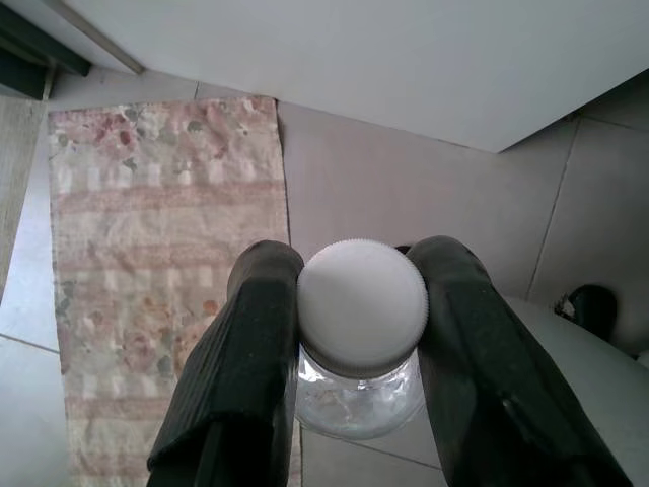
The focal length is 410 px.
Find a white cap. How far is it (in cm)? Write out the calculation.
Pixel: (361, 291)
Edges: (362, 239), (362, 377)
Size in pixels = 377 - 239 = 138 px
Real size ≈ 2.7 cm
Distance from the camera = focal length × real size / size in pixels = 410 × 2.7 / 138 = 8.0 cm
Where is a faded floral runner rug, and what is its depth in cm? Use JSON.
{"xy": [165, 188], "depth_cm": 66.7}
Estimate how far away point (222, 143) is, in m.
0.655
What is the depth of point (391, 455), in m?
0.652
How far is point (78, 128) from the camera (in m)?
0.681
